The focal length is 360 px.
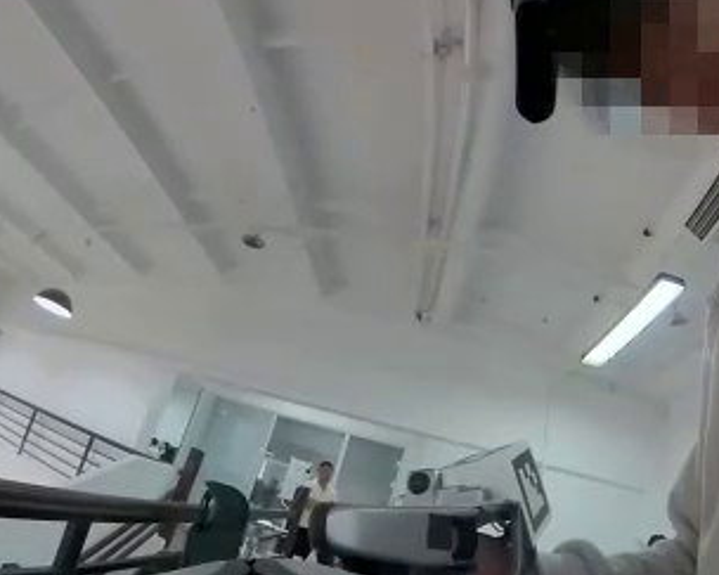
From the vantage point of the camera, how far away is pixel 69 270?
170.26 inches

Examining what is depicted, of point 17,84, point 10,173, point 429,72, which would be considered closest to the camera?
point 429,72

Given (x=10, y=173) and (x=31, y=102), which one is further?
(x=10, y=173)

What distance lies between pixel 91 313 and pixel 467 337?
204.97 inches

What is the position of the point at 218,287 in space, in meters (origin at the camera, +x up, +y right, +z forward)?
(0.054, -1.817, 4.506)

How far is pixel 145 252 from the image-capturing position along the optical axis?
4300 mm

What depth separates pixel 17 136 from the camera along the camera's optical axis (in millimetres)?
2623

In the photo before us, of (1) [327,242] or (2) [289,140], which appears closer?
(2) [289,140]

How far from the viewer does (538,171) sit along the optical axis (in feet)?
8.150

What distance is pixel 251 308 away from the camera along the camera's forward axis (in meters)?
4.297

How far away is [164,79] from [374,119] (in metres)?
1.619

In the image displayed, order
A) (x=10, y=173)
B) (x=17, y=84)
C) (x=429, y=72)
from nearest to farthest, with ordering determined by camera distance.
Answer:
(x=429, y=72)
(x=17, y=84)
(x=10, y=173)

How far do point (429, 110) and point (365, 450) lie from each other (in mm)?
4173

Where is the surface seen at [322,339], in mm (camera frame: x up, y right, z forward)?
(-576, -399, 4031)

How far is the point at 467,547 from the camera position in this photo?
172 millimetres

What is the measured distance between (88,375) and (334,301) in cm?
355.5

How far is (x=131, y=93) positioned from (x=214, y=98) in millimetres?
766

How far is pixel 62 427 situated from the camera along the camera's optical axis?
11.365 ft

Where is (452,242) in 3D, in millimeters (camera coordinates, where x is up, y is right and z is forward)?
(354, 720, 2922)

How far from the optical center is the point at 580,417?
3.443m

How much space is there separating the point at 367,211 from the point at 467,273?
105.1 centimetres

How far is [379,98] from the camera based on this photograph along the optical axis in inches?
95.28

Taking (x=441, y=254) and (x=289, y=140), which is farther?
(x=441, y=254)
